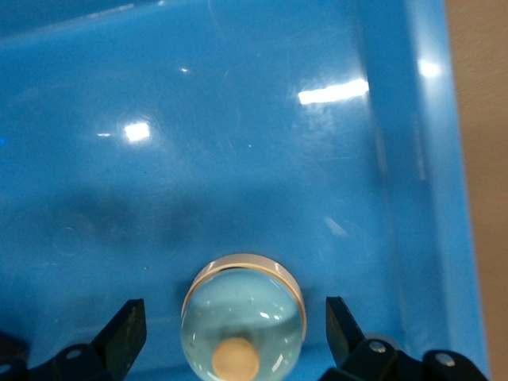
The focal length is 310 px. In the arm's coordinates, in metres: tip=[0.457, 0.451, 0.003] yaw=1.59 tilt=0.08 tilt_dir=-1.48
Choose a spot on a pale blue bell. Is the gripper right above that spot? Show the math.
Pale blue bell: at (242, 317)
Spot straight below the gripper: (235, 303)
Error right in the image ≈ 0.007 m
Error up in the image ≈ 0.008 m (measured in the arm's xy plane; from this camera angle, the point appears below the landing spot)
Image right, in the arm's axes = (cos(yaw), sin(yaw)) = (cos(1.59), sin(1.59)) = (-0.019, 1.000)
Image up, in the arm's axes = (-sin(yaw), cos(yaw)) = (-1.000, -0.019)
Move = error right × image right + error up × image up = 0.007 × (-0.019, 1.000) + 0.008 × (-1.000, -0.019) = (-0.008, 0.007) m
Goal = tip + move = (0.457, 0.451) + (-0.008, 0.007) = (0.449, 0.458) m
Length of the move = √((-0.008)² + 0.007²) = 0.011 m
Lined up (within 0.02 m)? 0.011 < 0.02, so yes
